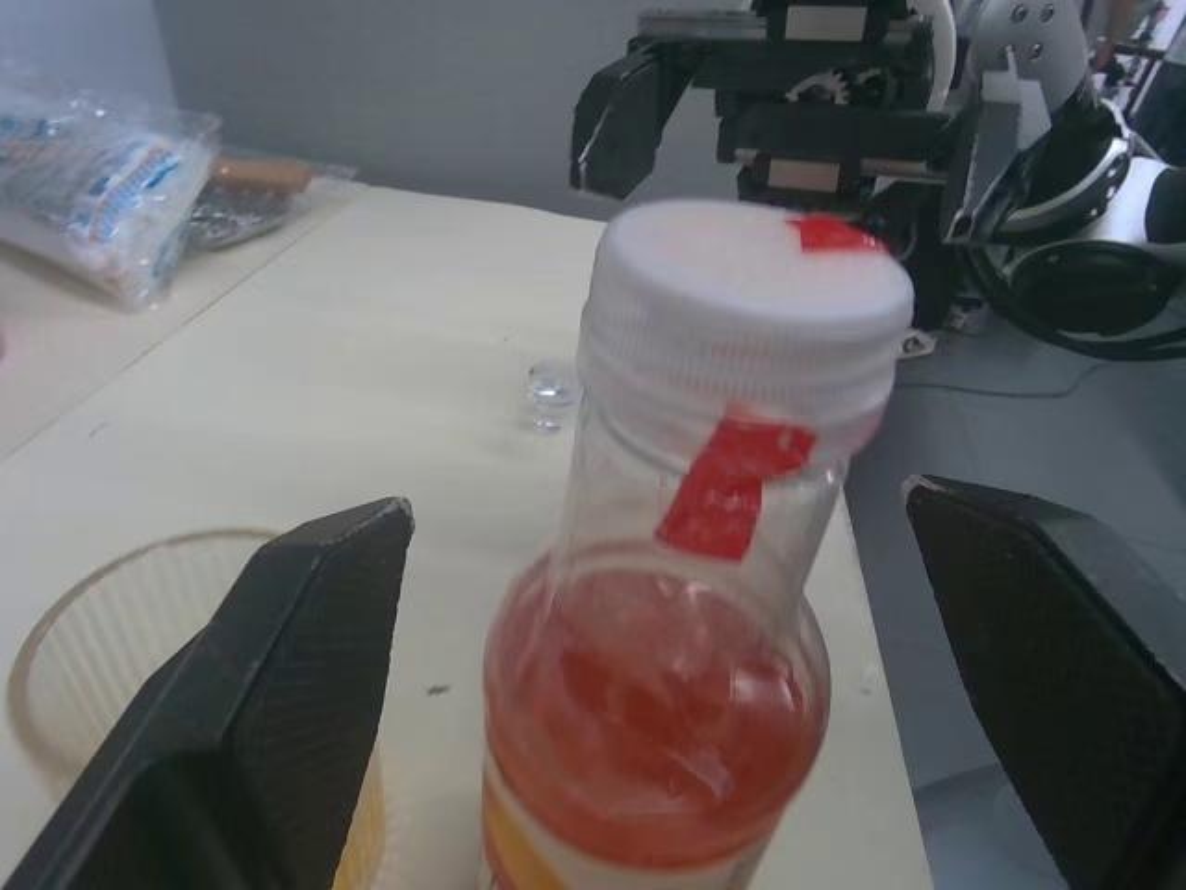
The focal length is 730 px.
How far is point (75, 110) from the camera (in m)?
0.482
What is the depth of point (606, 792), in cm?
10.7
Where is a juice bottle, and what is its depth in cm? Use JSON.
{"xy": [755, 408], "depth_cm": 7.4}
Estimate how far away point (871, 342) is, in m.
0.074
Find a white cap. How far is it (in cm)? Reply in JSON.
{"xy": [710, 319], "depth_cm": 7.0}
